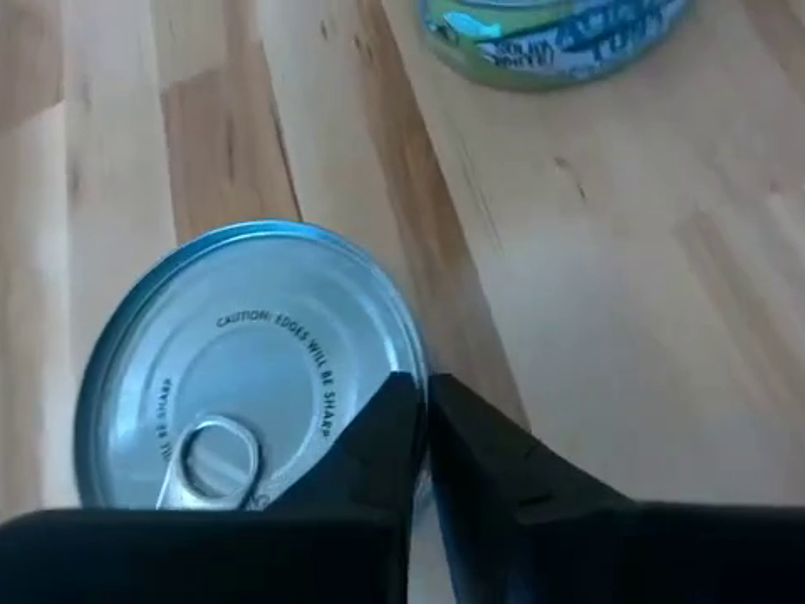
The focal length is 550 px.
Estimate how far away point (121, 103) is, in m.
0.203
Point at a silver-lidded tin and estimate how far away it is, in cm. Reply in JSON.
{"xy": [260, 333], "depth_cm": 12.2}
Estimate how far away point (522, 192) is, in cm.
14.9
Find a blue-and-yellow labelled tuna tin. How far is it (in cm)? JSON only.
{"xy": [525, 44], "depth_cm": 13.7}
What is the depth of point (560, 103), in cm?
15.3
